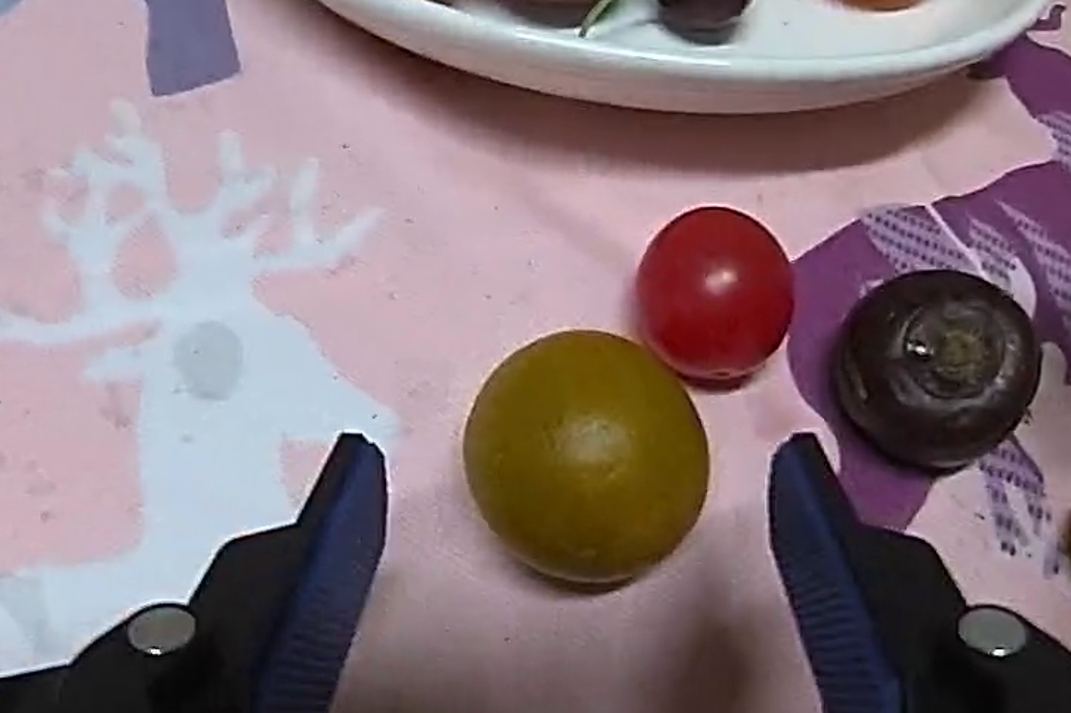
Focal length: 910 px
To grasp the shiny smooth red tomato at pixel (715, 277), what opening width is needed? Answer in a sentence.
It's about 28 mm across.

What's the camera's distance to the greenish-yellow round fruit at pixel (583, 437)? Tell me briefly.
Around 124 mm.

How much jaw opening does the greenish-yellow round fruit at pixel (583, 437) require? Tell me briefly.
About 37 mm.

